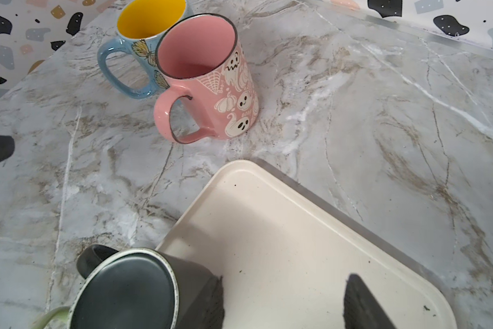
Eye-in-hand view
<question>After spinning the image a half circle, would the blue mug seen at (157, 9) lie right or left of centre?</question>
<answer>right</answer>
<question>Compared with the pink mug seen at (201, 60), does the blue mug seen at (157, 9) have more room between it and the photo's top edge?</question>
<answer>no</answer>
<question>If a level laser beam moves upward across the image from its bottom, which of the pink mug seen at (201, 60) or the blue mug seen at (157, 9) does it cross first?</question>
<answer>the pink mug</answer>
